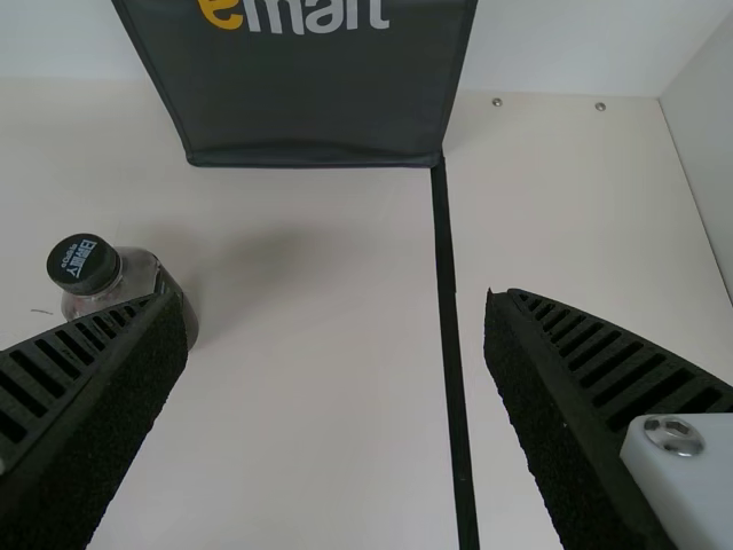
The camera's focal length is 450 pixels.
the black cap span across:
4.3 cm
